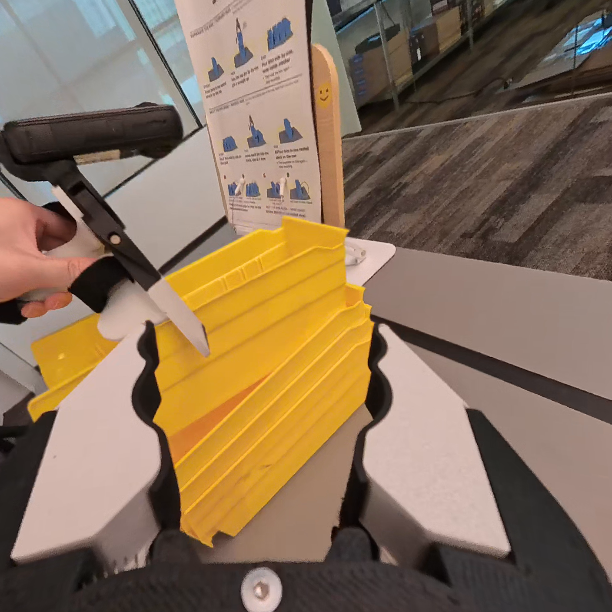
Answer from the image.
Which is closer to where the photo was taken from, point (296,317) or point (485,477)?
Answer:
point (485,477)
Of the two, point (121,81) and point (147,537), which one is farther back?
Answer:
point (121,81)
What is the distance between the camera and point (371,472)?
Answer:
7.0 cm
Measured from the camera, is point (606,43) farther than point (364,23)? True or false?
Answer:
false
